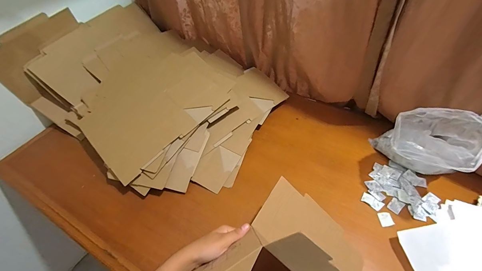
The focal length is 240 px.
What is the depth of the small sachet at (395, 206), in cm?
62.2
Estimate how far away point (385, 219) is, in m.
0.597
